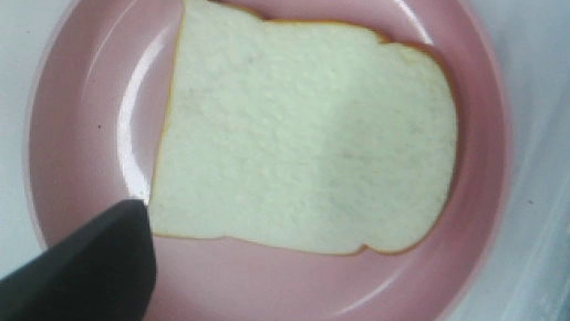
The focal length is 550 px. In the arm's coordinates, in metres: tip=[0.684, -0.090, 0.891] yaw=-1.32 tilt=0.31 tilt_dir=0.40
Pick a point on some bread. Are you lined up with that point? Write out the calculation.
Bread: pixel (311, 132)
Spot straight below the gripper: (360, 140)
Gap right in the image: about -0.022 m
Gap up in the image: about 0.004 m
Image right, in the arm's axes = (cos(yaw), sin(yaw)) = (cos(-1.32), sin(-1.32)) = (0.248, -0.969)
Image up, in the arm's axes = (-sin(yaw), cos(yaw)) = (0.969, 0.248)
Move = gap right * image right + gap up * image up = -0.022 * (0.248, -0.969) + 0.004 * (0.969, 0.248) = (-0.002, 0.022) m
Goal = tip + move = (0.684, -0.090) + (-0.002, 0.022) = (0.682, -0.068) m
Length of the move = sqrt((-0.002)^2 + 0.022^2) = 0.022 m
Lined up (within 0.02 m)? 0.022 >= 0.02, so no
